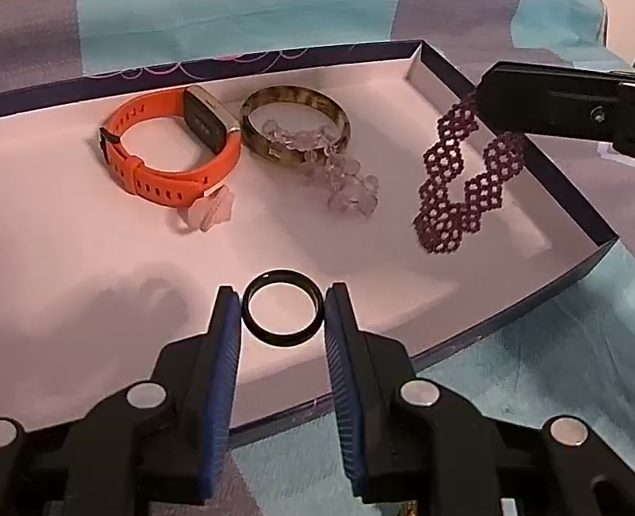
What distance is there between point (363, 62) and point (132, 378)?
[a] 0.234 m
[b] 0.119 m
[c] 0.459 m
a

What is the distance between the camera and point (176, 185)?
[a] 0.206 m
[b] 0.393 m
a

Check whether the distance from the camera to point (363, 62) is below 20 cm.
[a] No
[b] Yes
a

